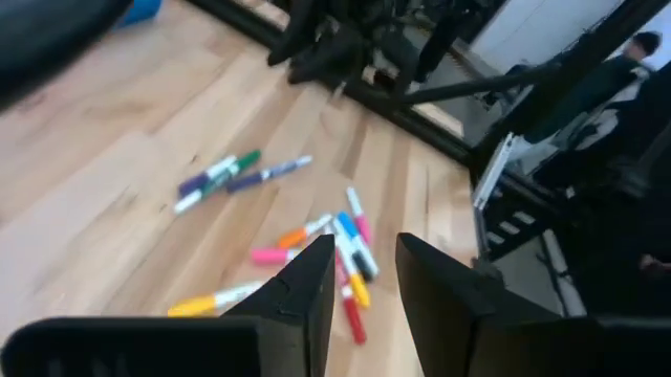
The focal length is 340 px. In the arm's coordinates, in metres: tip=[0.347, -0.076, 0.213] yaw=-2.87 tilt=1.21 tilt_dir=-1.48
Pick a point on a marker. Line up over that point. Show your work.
Marker: at (278, 171)
Where the gripper would land: below the picture
Offset right in the picture ~ 0.002 m
Offset up in the picture ~ 0.266 m
Picture right, in the arm's axes = (cos(yaw), sin(yaw)) = (cos(-2.87), sin(-2.87)) = (-0.963, -0.268)
Picture up, in the arm's axes = (-sin(yaw), cos(yaw)) = (0.268, -0.963)
Move = offset right * picture right + offset up * picture up = 0.002 * (-0.963, -0.268) + 0.266 * (0.268, -0.963) = (0.069, -0.257) m
New position = tip + move = (0.347, -0.076) + (0.069, -0.257) = (0.416, -0.333) m
Length of the move = sqrt(0.069**2 + (-0.257)**2) = 0.266 m
Lined up before moving (within 0.02 m)? 0.266 >= 0.02, so no
